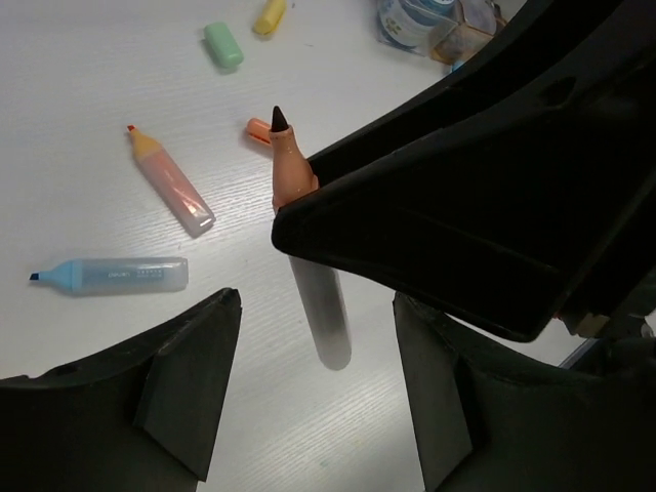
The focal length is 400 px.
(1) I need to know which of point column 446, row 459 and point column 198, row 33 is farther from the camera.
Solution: Point column 198, row 33 is deeper.
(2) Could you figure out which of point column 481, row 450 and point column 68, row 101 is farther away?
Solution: Point column 68, row 101 is farther.
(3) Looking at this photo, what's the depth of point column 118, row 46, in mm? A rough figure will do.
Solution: Approximately 339 millimetres.
